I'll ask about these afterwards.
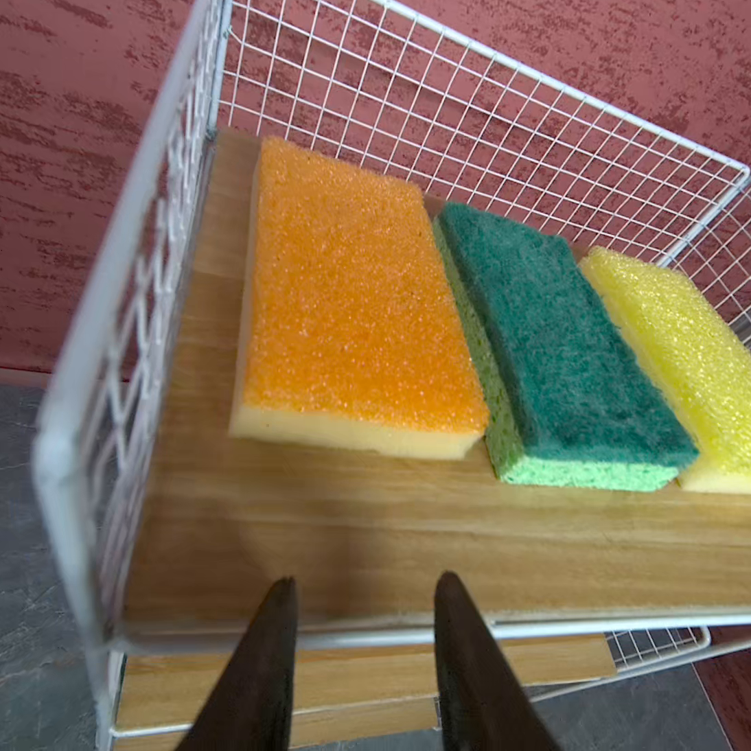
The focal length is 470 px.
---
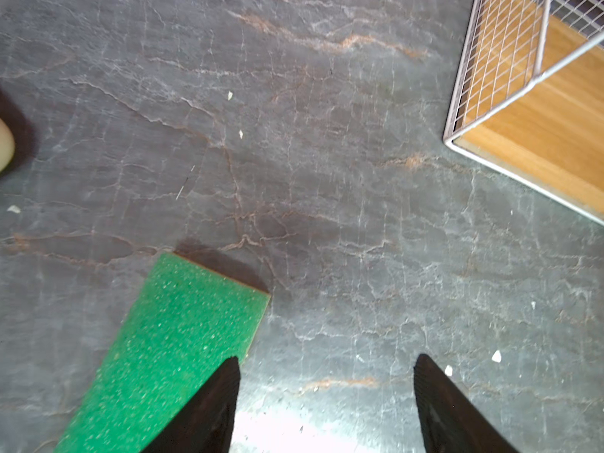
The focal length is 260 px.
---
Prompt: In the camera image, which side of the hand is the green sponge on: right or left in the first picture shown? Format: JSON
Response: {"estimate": "right"}

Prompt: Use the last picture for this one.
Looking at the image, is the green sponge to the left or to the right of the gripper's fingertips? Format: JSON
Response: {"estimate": "left"}

